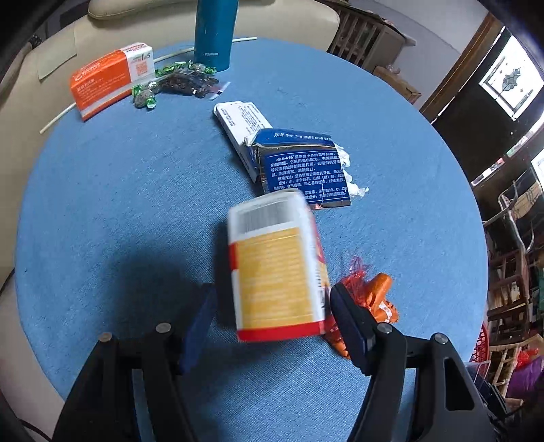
From the camera's point of view, which is nearer: the blue cloth counter at pixel (118, 189) or the blurred yellow-and-red cardboard box at pixel (277, 268)?
the blurred yellow-and-red cardboard box
At what distance from the camera does the point at (302, 208) appear? (in inches)
4.4 inches
Please report the distance between the lens and the flattened blue toothpaste box at pixel (302, 166). (in inches)
5.9 inches
From the flattened blue toothpaste box at pixel (302, 166), how far is the blurred yellow-and-red cardboard box at pixel (277, 268)? (in inches)
3.3 inches
